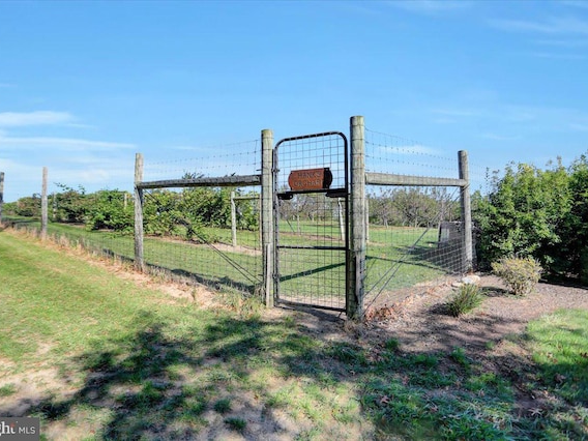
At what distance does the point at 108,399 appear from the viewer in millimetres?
3199

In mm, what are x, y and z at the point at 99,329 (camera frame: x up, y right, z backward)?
(-1362, -2418, -4873)

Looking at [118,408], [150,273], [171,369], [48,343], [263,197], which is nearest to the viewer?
[118,408]

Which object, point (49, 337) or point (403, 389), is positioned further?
point (49, 337)

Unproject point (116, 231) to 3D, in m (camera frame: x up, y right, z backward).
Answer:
(-0.44, -7.16, -15.76)

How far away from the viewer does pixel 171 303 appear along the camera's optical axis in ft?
20.0

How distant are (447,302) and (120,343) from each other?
13.9 feet

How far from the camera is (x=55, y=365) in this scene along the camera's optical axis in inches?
151

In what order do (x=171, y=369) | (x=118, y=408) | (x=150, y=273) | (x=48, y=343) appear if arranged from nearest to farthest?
(x=118, y=408) → (x=171, y=369) → (x=48, y=343) → (x=150, y=273)

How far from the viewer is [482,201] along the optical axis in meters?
8.67

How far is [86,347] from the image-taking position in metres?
4.30

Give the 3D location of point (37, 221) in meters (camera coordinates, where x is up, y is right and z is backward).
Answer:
(-0.03, -13.80, -21.11)

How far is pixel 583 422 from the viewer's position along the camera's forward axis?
284cm

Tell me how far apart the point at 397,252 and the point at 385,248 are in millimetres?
675

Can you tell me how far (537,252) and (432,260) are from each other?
309cm

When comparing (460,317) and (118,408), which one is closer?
(118,408)

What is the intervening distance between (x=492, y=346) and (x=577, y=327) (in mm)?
1496

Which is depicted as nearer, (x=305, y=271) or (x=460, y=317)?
(x=460, y=317)

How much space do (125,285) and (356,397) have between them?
17.7ft

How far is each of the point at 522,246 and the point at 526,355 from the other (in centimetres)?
470

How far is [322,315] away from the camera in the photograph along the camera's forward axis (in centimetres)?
542

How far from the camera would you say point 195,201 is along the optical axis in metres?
15.1

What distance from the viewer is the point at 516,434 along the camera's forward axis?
8.93 ft
